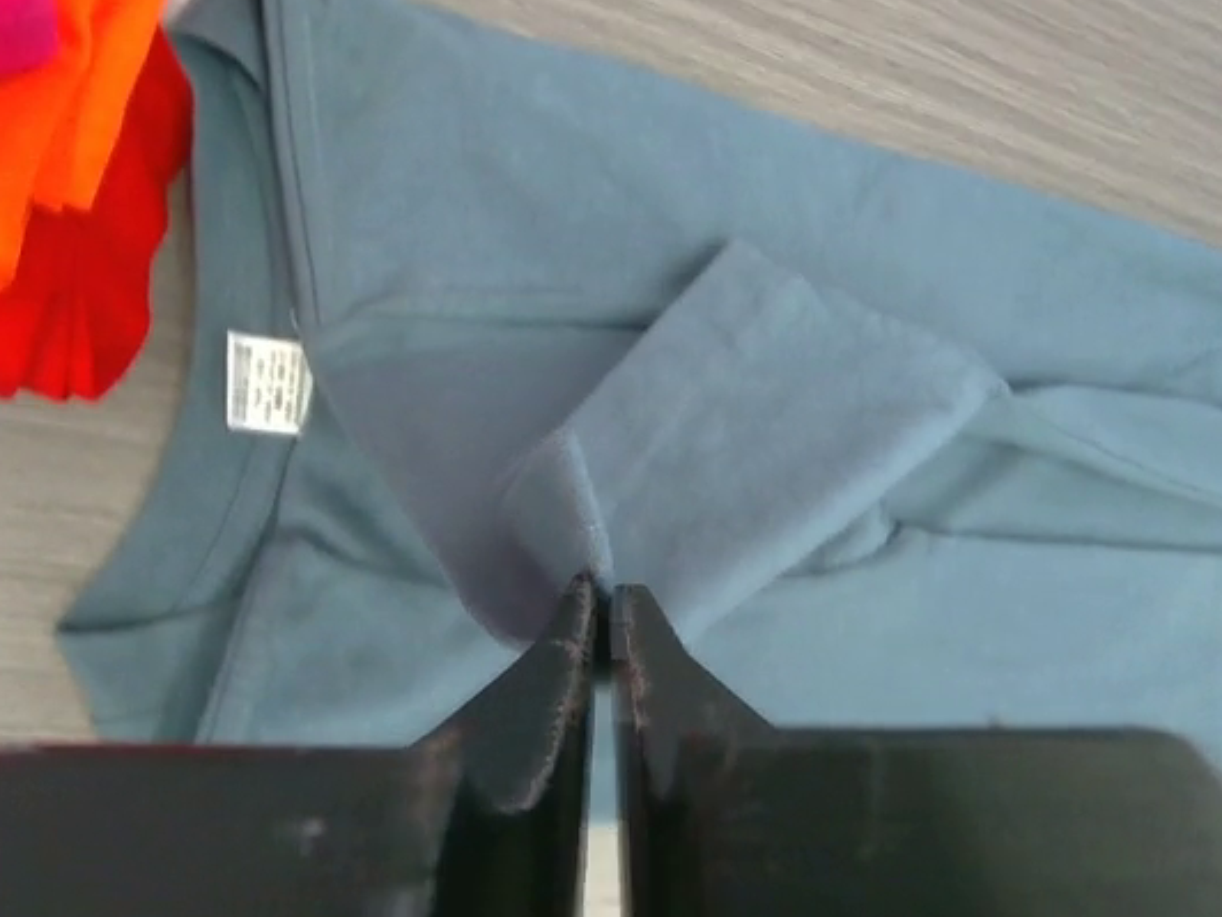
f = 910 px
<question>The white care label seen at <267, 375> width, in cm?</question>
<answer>Close to 2.2 cm.</answer>
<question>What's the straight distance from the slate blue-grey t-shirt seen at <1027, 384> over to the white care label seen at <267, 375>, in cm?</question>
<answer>Estimated: 27.5 cm.</answer>
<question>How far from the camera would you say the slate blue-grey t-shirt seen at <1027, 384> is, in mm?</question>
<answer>Maybe 350 mm.</answer>
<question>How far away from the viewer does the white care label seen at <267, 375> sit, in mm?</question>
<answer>Roughly 254 mm from the viewpoint.</answer>
